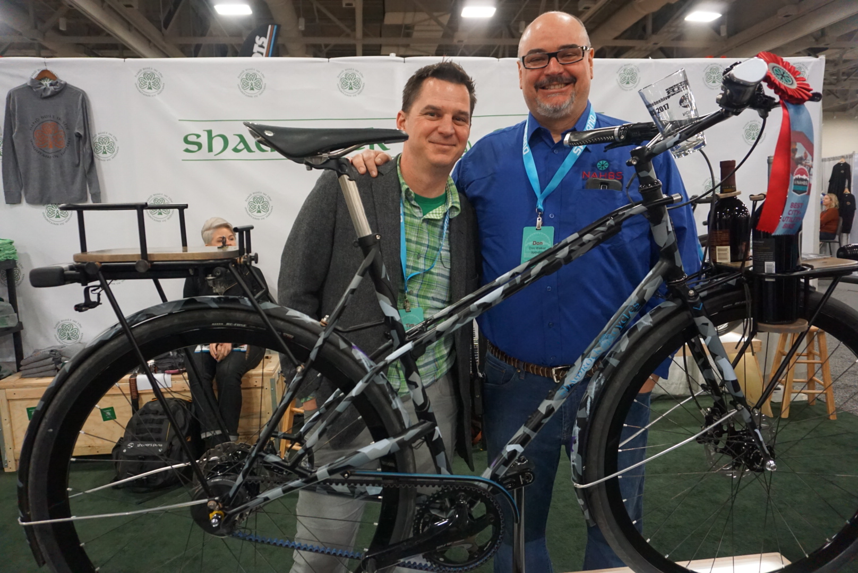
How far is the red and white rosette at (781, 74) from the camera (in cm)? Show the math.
Edges: (759, 52), (806, 101)
True span ≈ 12.3 cm
Span in pixels = √((806 - 759)² + (101 - 52)²) = 68 px
Focal length ≈ 490 px
Depth = focal length × true span / span in pixels = 490 × 12.3 / 68 = 88.6 cm
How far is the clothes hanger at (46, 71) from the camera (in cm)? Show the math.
Edges: (44, 63), (58, 78)
True span ≈ 12.7 cm
Span in pixels = √((58 - 44)² + (78 - 63)²) = 21 px
Depth = focal length × true span / span in pixels = 490 × 12.7 / 21 = 296.3 cm
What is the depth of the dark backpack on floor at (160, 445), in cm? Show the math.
Edges: (155, 399), (155, 490)
True span ≈ 29.4 cm
Span in pixels = 490 - 399 = 91 px
Depth = focal length × true span / span in pixels = 490 × 29.4 / 91 = 158.3 cm
